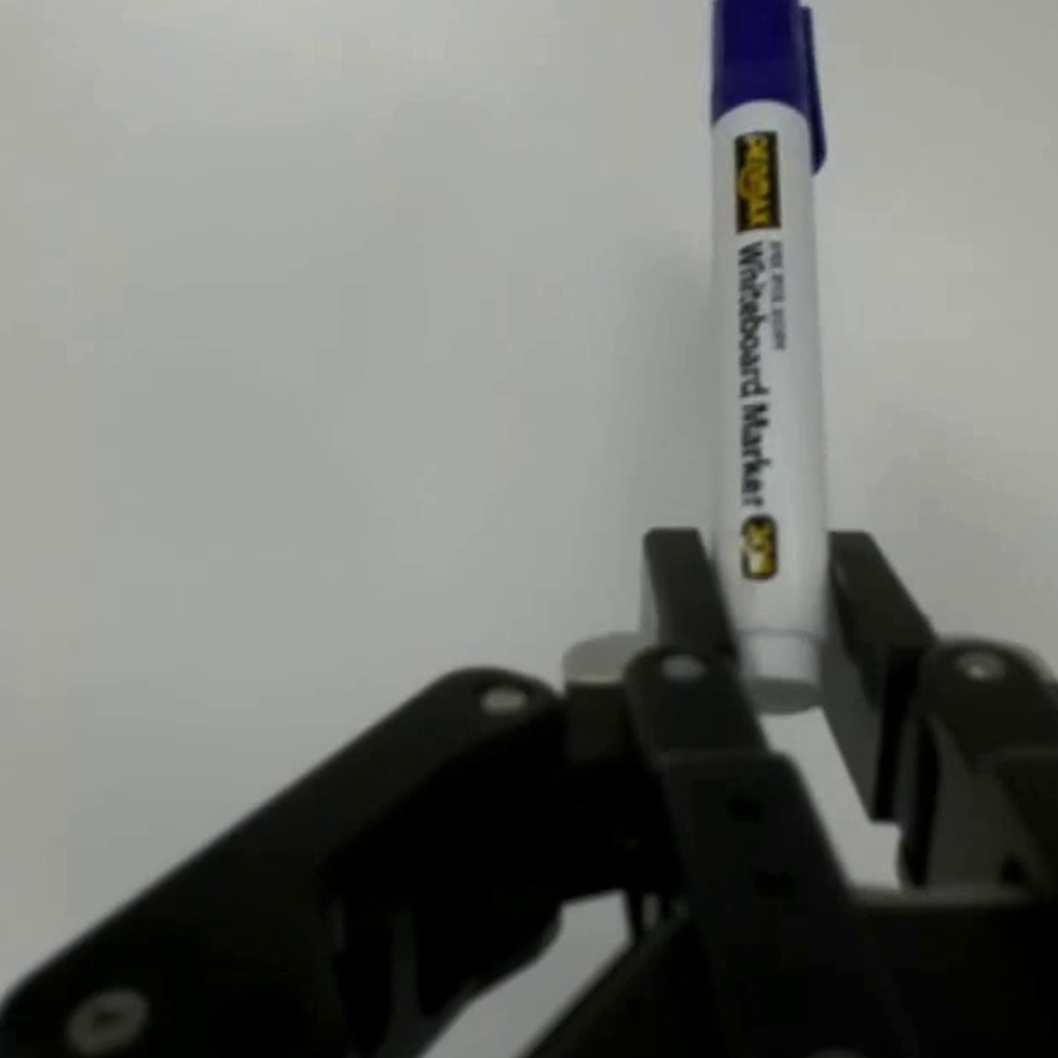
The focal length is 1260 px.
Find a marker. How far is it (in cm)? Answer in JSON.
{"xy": [766, 114], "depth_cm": 18.8}
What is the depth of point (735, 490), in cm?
16.6
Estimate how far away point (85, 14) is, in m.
0.353
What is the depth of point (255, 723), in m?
0.316
